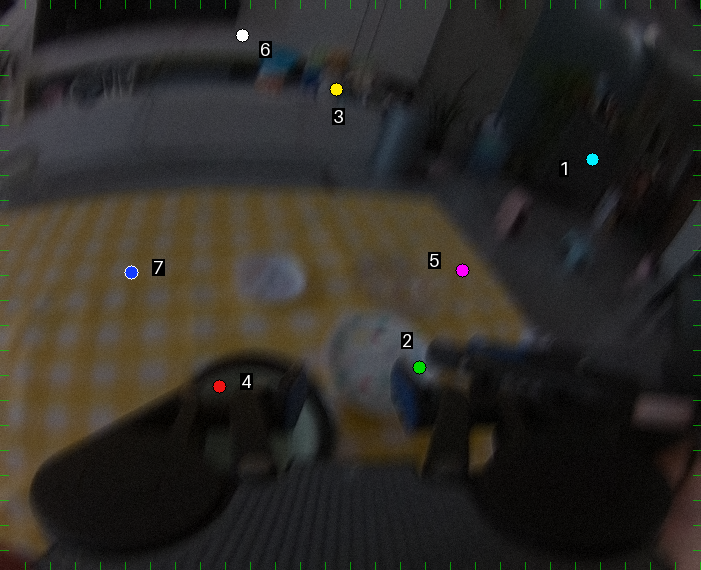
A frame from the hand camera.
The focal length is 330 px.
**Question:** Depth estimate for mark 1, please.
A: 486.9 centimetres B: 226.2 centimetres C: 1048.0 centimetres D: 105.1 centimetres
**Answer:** B

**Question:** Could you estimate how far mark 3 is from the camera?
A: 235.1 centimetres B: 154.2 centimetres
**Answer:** B

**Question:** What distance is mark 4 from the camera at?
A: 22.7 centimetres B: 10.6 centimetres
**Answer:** A

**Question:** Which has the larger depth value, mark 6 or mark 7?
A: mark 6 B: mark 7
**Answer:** A

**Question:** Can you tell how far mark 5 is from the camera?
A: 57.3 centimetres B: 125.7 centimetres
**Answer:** A

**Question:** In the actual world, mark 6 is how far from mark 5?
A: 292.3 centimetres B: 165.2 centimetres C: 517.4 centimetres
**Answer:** B

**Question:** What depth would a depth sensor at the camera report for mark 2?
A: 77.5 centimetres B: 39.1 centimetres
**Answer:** B

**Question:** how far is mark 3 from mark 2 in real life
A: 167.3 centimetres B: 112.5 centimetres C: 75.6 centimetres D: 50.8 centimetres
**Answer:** A

